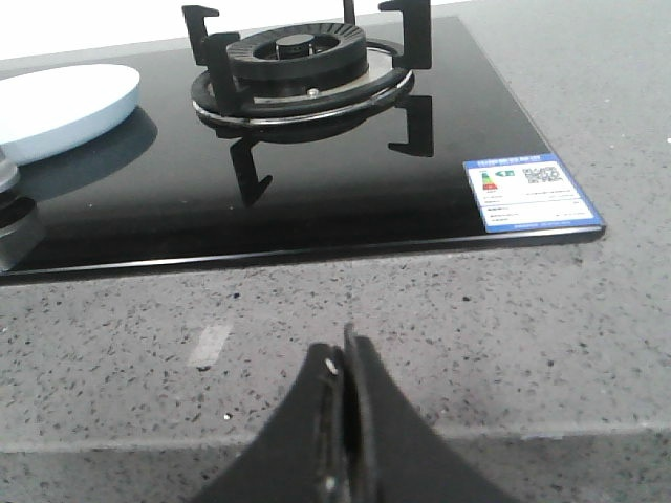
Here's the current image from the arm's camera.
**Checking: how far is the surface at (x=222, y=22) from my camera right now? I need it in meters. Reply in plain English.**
From the viewpoint of this photo, the surface at (x=222, y=22) is 0.669 m away.

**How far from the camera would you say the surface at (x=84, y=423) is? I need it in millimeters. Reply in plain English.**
Seen from the camera, the surface at (x=84, y=423) lies at a depth of 169 mm.

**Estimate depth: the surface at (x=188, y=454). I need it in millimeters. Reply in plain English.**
The camera sees the surface at (x=188, y=454) at a depth of 156 mm.

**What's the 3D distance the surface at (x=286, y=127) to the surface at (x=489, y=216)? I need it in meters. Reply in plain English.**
Measured point to point, the surface at (x=286, y=127) and the surface at (x=489, y=216) are 0.170 m apart.

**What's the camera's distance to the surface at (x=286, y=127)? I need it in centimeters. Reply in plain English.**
Relative to the camera, the surface at (x=286, y=127) sits at a depth of 34.8 cm.

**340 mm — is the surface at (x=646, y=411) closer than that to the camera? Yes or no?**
Yes

